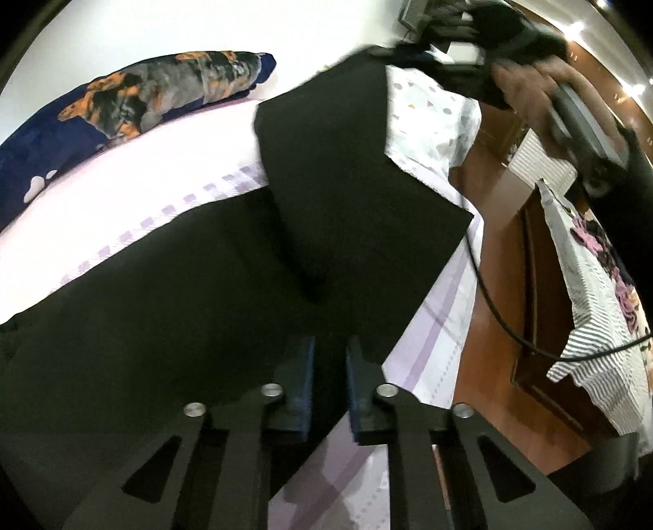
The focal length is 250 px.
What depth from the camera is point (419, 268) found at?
21.1 centimetres

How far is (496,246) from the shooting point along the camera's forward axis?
120.8 centimetres

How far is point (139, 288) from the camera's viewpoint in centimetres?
13.4

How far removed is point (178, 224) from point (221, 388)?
0.134 metres

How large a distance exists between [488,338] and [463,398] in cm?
29.6

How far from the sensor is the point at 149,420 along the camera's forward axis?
0.306ft

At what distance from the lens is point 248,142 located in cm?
30.8

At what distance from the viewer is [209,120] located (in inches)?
13.44

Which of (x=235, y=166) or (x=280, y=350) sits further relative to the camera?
(x=235, y=166)

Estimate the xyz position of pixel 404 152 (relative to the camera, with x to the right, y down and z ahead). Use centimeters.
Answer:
(19.0, -30.3, 54.8)

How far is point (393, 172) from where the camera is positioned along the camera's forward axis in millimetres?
299

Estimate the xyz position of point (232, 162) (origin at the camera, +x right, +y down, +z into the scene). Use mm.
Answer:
(-116, -138, 270)

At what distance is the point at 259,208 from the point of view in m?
0.209

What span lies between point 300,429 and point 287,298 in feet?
0.348

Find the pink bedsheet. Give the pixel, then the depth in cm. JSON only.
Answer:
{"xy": [135, 192], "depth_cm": 20.7}

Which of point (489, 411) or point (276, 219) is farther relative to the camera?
point (489, 411)

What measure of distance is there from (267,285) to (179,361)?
7.5cm

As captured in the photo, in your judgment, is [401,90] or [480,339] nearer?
[401,90]

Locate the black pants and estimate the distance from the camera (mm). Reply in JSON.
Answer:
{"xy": [163, 318], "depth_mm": 129}
